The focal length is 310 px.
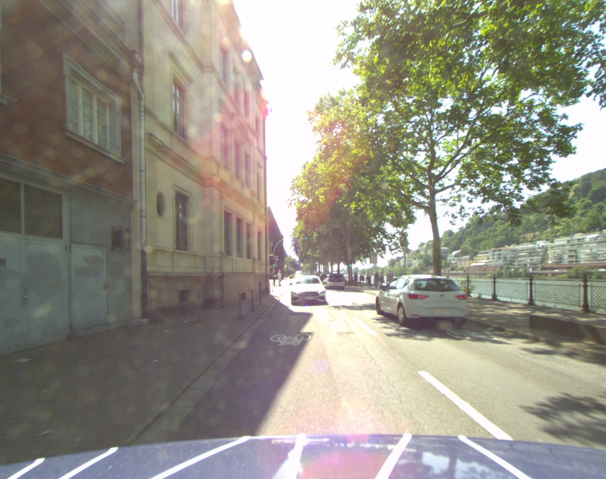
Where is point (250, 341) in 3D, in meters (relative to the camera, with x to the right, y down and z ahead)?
(-1.39, 2.66, 7.90)

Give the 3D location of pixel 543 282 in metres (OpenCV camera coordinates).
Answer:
(9.61, 1.76, 12.46)

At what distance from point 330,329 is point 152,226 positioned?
6205mm

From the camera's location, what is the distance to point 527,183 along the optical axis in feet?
51.8

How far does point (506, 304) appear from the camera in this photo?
42.5ft

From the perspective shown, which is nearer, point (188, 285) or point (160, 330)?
point (160, 330)

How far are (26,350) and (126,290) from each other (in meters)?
3.02

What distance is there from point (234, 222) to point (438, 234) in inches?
438

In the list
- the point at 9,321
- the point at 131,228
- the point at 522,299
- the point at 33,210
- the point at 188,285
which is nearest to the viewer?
the point at 9,321

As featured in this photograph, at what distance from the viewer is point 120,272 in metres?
8.61

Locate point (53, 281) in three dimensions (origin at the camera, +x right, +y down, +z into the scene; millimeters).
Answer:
(-5336, 905, 6587)

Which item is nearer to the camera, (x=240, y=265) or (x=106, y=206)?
(x=106, y=206)

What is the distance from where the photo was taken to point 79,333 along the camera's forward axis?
7.11 metres

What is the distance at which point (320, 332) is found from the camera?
813 cm

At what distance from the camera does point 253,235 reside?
18.9 meters

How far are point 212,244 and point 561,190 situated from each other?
17.2 metres

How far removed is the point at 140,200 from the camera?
30.0 ft

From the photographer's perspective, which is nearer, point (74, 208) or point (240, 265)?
point (74, 208)

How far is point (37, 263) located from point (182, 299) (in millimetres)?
5677

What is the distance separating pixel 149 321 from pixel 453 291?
8.38m

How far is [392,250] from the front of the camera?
1599 inches

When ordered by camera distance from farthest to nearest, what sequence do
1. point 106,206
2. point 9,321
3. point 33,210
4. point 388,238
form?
1. point 388,238
2. point 106,206
3. point 33,210
4. point 9,321

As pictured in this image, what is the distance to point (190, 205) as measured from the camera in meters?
12.2
